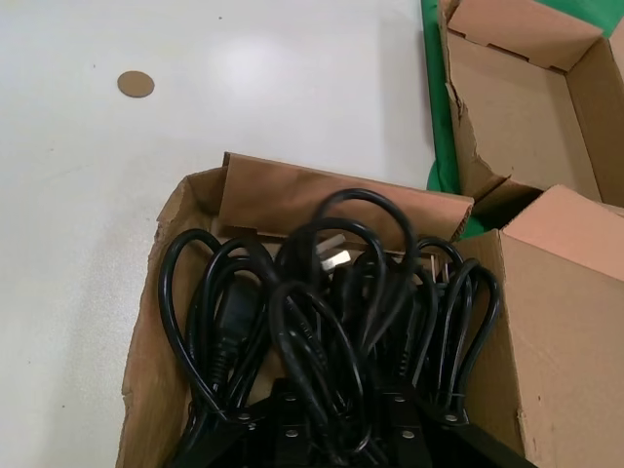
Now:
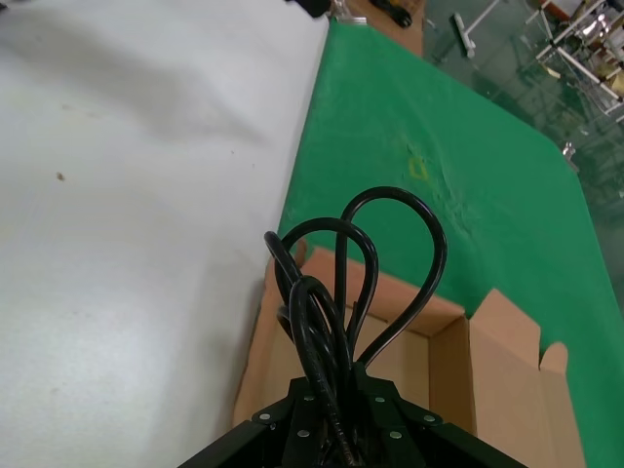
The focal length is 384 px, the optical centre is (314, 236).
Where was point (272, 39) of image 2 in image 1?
out of view
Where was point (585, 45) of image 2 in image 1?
out of view
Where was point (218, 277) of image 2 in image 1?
[389, 28]
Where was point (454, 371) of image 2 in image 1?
[600, 82]
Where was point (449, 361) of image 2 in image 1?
[593, 78]
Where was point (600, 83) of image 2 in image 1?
out of view
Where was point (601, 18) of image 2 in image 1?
out of view
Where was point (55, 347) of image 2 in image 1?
[299, 66]
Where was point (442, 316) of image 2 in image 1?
[580, 42]
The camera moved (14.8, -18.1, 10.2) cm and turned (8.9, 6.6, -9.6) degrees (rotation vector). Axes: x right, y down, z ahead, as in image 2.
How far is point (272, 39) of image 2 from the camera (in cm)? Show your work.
In image 1: out of view, so can't triangulate
Depth ≈ 53.8 cm
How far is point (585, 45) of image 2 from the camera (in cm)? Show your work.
In image 1: out of view, so can't triangulate
Depth ≈ 370.0 cm
